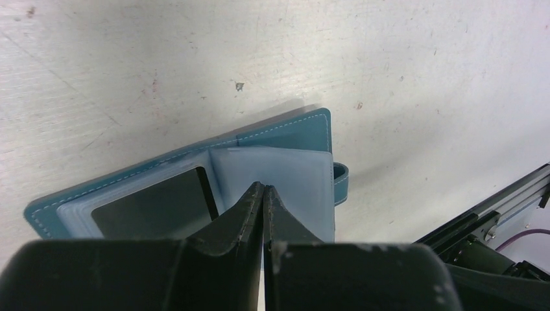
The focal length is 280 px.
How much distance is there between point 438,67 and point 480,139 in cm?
14.7

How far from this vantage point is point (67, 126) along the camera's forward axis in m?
0.118

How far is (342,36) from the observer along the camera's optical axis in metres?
0.169

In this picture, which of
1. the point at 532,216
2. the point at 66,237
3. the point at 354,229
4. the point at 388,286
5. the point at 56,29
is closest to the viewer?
the point at 388,286

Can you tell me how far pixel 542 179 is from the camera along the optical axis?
50.5 cm

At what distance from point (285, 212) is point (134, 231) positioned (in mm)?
86

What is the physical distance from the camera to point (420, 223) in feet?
1.073

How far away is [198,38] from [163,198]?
8.0cm

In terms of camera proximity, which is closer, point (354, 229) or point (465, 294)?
point (465, 294)

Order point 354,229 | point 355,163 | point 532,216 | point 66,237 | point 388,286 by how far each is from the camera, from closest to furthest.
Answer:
point 388,286, point 66,237, point 355,163, point 354,229, point 532,216

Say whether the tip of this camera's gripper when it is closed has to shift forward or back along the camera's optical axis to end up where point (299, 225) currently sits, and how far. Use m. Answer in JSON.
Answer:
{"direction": "back", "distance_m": 0.060}

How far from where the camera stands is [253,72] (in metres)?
0.150

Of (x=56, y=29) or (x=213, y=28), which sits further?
(x=213, y=28)

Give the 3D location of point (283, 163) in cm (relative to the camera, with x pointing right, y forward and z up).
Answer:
(0.5, 14.6, -0.2)

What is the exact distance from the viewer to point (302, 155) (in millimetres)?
145

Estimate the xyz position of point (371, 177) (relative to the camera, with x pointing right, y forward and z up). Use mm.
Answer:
(84, 241, -16)

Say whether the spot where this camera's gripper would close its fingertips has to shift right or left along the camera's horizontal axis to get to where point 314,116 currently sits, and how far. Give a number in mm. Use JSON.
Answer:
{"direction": "right", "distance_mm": 30}

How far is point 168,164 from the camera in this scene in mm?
141

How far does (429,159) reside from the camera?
27.8cm

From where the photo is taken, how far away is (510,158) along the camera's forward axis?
38.8cm

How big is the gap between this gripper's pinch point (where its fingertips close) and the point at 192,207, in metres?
0.040

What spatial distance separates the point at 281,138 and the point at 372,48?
0.293ft

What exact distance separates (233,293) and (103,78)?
0.108 meters

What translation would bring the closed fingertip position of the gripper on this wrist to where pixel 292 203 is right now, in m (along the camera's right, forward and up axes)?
(0.015, 0.004, -0.007)

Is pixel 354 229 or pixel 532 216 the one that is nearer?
pixel 354 229

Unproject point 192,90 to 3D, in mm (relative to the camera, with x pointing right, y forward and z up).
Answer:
(-40, 138, 34)

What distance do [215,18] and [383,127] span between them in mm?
153
